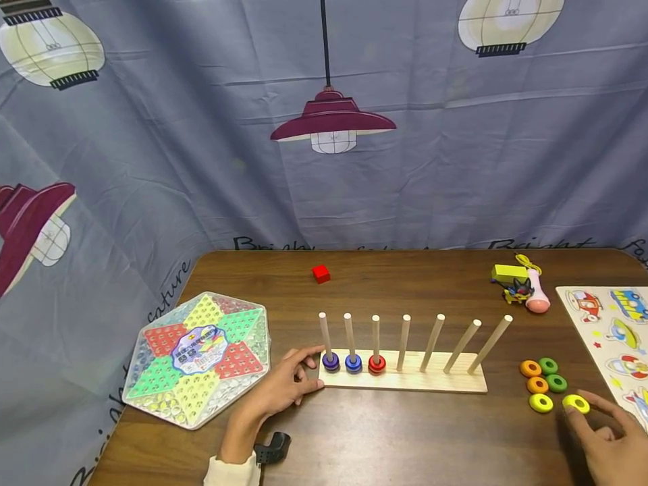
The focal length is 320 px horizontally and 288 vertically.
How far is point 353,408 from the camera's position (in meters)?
0.52

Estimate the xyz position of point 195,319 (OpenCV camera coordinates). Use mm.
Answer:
(-266, 175, 661)

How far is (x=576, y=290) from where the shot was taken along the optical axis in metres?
0.63

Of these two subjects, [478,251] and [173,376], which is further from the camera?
[478,251]

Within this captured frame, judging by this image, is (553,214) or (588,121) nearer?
(588,121)

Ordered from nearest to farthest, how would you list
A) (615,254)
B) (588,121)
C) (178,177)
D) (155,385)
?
(588,121) < (155,385) < (178,177) < (615,254)

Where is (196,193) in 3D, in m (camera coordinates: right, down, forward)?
(-0.266, -0.114, 0.665)

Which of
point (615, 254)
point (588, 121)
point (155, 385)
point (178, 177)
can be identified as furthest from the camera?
point (615, 254)

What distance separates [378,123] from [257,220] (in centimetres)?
36.6

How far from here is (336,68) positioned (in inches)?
17.73

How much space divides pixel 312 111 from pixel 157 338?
1.846 feet

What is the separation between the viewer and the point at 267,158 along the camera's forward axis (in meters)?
0.57

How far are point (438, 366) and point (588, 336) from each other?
28.5cm

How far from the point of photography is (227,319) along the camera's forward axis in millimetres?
654

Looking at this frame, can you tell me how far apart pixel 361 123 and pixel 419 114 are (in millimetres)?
95

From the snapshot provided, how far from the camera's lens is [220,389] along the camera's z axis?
1.821 feet

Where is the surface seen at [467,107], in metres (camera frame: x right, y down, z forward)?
(0.226, -0.236, 0.494)

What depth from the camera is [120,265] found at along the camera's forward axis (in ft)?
1.79

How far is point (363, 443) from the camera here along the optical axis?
0.48 m

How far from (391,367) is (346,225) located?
0.33 meters

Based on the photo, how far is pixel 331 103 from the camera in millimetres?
491

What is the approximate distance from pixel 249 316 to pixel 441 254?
46.1 cm
